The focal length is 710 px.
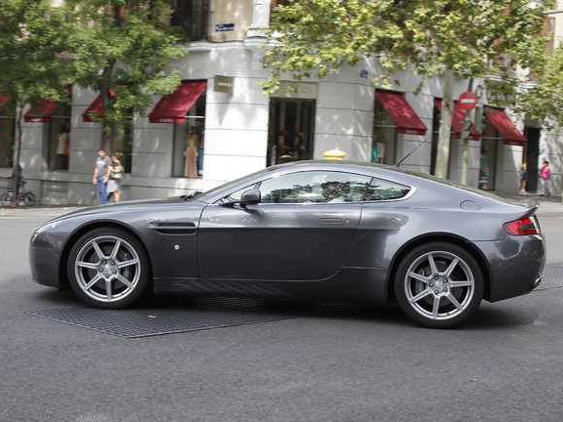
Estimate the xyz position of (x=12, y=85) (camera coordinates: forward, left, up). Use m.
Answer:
(21.14, 7.96, 3.71)

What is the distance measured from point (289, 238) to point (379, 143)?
1946cm

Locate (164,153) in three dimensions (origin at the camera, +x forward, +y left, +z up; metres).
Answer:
(24.79, 4.05, 1.98)

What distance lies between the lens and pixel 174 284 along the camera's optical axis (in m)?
6.04

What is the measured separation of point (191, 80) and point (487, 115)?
12835 mm

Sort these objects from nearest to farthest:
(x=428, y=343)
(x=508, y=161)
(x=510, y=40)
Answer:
(x=428, y=343) → (x=510, y=40) → (x=508, y=161)

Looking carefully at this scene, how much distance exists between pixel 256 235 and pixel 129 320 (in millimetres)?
1241

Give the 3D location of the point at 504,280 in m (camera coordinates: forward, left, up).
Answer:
(5.78, -1.81, -0.57)

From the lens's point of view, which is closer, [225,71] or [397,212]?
[397,212]

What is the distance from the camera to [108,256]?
6.14 metres

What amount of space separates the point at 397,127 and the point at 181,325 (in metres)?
19.7

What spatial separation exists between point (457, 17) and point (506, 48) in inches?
101

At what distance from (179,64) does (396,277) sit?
19844 millimetres

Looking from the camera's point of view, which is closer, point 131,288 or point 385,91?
point 131,288

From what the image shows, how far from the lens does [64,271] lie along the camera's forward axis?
6.27 metres

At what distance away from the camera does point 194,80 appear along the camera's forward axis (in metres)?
24.4

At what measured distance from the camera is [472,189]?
6.33 m

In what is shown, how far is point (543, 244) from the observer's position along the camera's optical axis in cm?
603

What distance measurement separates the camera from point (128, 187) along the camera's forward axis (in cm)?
2551

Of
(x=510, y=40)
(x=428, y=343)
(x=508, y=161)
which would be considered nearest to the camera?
(x=428, y=343)

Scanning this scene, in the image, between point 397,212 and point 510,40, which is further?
point 510,40

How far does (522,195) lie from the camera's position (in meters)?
32.2

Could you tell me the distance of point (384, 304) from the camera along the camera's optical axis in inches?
233
